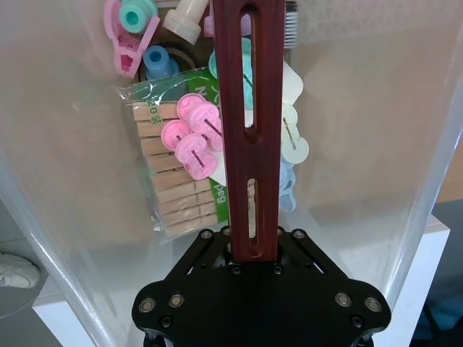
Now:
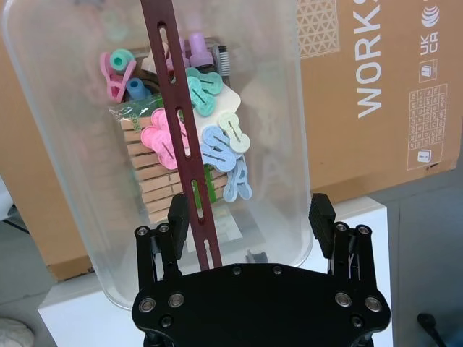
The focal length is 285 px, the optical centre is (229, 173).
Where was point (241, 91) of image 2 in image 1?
[306, 73]
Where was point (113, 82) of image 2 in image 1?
[123, 48]
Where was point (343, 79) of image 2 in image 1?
[446, 64]
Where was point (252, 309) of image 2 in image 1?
on the gripper
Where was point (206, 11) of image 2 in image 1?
out of view
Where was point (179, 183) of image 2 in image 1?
[207, 191]
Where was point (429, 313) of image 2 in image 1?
hidden
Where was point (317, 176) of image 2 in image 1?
[373, 184]
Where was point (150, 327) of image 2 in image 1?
on the gripper
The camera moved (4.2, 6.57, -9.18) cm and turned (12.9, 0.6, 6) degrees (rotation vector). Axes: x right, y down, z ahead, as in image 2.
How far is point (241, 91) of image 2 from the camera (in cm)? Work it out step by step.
Match in image 1: (306, 73)
Lens distortion: small
Without the rotation = (306, 73) rotated by (-12.9, -0.6, -6) degrees = (292, 134)
Disparity in x = 292 - 241 = 51 px
Pixels from centre = 292 - 229 = 63 px
Depth = (focal length * move right - pixels from centre * move ahead) / disparity = (285 * 4.2 - 63 * (-9.18)) / 51 = (1197 - (-578.34)) / 51 = 1775.34 / 51 = 34.8 cm
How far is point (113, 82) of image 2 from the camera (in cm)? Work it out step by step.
Match in image 1: (123, 48)
Lens distortion: small
Without the rotation = (123, 48) rotated by (-12.9, -0.6, -6) degrees = (118, 129)
Disparity in y = 129 - 82 = 47 px
Pixels from centre = 129 - 173 = -44 px
Depth = (focal length * move down - pixels from centre * move ahead) / disparity = (285 * 6.57 - (-44) * (-9.18)) / 47 = (1872.45 - 403.92) / 47 = 1468.53 / 47 = 31.2 cm
